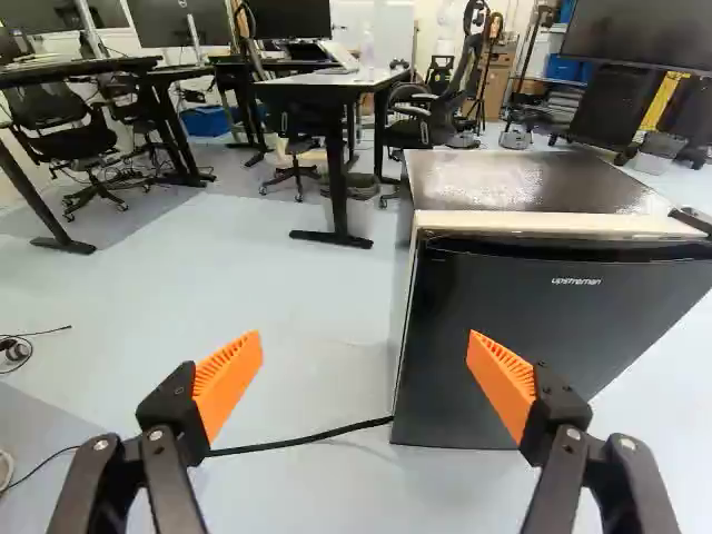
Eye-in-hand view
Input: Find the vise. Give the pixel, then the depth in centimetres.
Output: not in view
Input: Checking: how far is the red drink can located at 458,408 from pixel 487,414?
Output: red drink can not visible
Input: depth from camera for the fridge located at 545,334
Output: 46.3 centimetres
